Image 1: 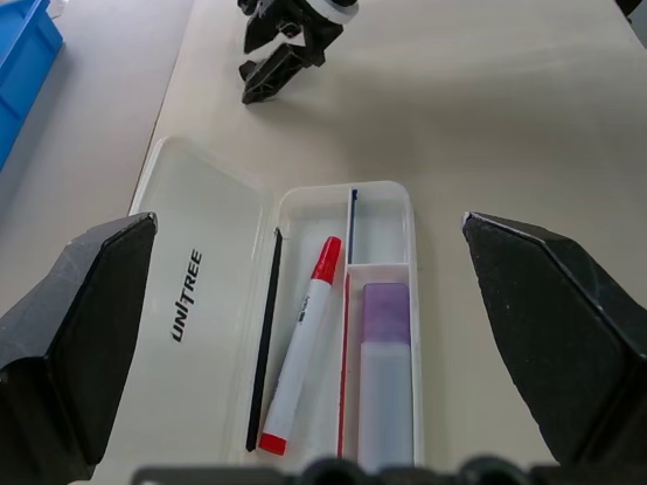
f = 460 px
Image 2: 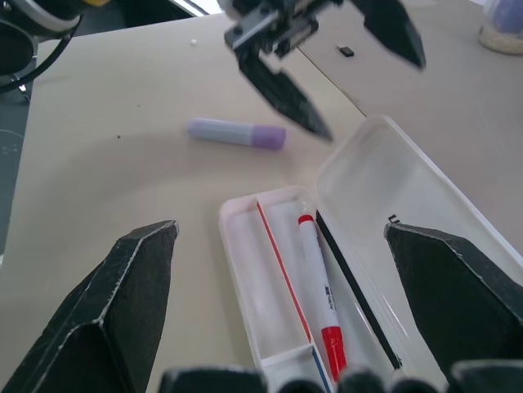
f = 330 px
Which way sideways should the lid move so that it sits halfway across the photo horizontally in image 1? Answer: Right
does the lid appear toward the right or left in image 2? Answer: Right
